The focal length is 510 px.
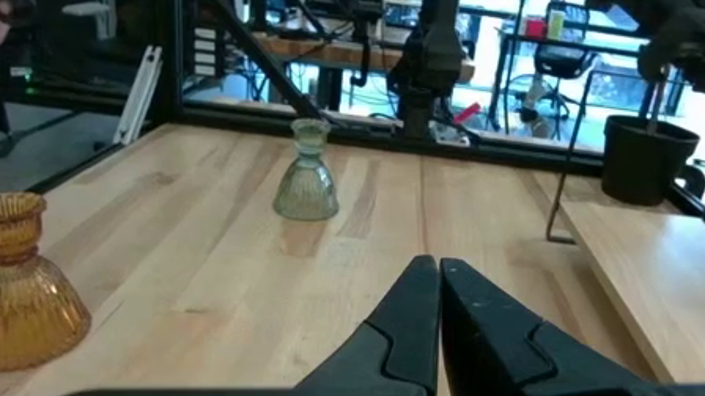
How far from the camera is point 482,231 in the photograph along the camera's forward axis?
54.5cm

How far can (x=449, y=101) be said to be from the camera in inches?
30.23

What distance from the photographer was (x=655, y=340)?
0.32 metres

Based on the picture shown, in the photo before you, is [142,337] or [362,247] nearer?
[142,337]

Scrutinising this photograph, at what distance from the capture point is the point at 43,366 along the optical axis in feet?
1.05

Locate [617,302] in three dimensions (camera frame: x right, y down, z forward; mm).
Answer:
(199, 79, 368)

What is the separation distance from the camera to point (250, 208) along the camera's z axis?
0.55 m

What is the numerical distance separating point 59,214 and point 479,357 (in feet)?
1.67

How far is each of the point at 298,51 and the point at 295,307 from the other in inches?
46.38

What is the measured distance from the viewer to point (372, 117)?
838 millimetres

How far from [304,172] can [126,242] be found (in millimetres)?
176

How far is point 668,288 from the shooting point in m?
0.38

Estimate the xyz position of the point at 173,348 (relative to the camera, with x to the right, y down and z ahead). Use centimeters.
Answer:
(-11.5, 9.8, 34.4)

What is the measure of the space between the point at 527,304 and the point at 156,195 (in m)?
0.39

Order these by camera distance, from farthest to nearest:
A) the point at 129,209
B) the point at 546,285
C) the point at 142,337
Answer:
1. the point at 129,209
2. the point at 546,285
3. the point at 142,337

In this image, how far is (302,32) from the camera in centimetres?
151.0

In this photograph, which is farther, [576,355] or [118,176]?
[118,176]

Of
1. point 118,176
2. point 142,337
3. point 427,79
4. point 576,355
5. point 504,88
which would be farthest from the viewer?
point 504,88

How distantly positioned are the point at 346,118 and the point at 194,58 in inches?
9.68

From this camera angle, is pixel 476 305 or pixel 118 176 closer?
pixel 476 305

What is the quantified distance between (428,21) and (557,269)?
0.39 meters

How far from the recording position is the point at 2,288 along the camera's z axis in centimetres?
31.6

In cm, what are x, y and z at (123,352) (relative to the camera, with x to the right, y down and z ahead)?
(-14.3, 9.8, 33.6)
